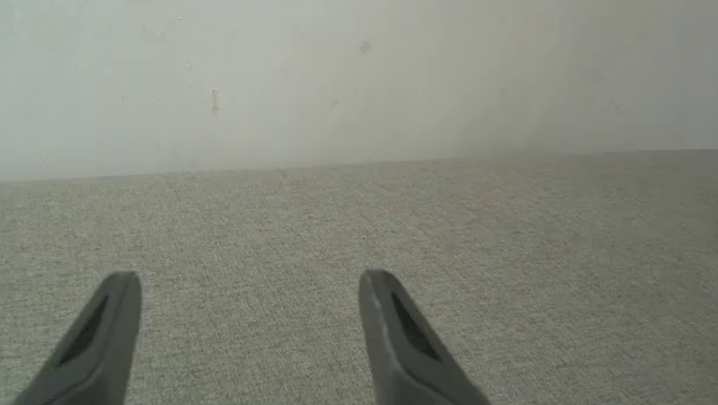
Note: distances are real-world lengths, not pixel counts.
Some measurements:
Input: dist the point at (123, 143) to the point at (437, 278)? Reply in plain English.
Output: The point at (123, 143) and the point at (437, 278) are 0.302 meters apart.
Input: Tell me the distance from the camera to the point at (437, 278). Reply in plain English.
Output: Measured from the camera, the point at (437, 278) is 0.248 meters away.
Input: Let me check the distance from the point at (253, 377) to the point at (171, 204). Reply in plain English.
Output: The real-world distance between the point at (253, 377) and the point at (171, 204) is approximately 0.119 meters.
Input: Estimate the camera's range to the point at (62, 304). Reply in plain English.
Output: Measured from the camera, the point at (62, 304) is 0.197 meters away.
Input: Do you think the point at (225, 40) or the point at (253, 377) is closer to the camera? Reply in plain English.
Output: From the camera's viewpoint, the closer of the point at (225, 40) and the point at (253, 377) is the point at (253, 377).
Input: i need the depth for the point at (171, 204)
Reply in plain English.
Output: The z-distance from the camera to the point at (171, 204) is 0.270 meters.
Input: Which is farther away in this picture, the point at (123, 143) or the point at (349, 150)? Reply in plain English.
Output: Of the pair the point at (123, 143) and the point at (349, 150), the one farther out is the point at (349, 150).
